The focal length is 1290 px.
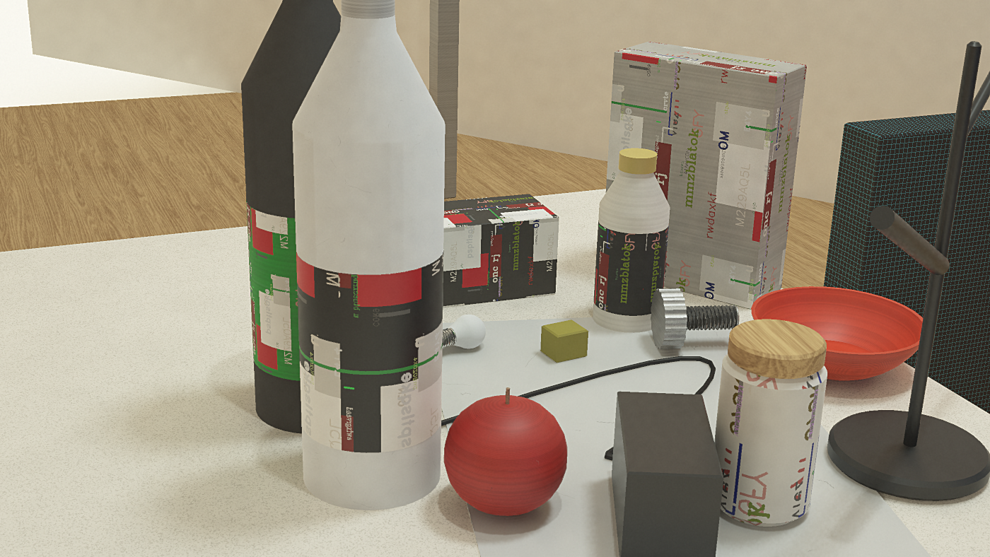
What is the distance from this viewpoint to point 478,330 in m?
1.004

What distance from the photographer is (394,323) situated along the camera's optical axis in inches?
29.59

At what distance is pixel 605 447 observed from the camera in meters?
0.873

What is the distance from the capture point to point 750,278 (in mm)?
1102

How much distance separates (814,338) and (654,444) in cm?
11.6

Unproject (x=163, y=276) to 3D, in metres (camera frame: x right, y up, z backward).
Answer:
(-0.294, 0.002, -1.148)

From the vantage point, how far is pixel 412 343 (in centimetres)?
76.3

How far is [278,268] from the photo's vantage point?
2.761 ft

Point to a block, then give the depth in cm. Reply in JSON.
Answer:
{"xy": [665, 476], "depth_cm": 71.8}

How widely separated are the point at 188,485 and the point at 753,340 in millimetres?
362

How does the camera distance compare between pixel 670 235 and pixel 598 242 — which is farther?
pixel 670 235

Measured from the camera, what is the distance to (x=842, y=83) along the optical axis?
401.4cm

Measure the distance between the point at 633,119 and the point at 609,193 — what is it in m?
0.116

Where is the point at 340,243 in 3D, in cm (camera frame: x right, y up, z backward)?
(-8.7, 2.0, -73.2)

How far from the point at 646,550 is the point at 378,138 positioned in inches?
10.92

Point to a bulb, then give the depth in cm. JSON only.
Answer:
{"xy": [464, 332], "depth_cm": 100.1}

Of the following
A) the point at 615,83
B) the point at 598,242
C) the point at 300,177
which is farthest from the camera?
the point at 615,83

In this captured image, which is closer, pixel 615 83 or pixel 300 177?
pixel 300 177

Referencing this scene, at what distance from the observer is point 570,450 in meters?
0.867
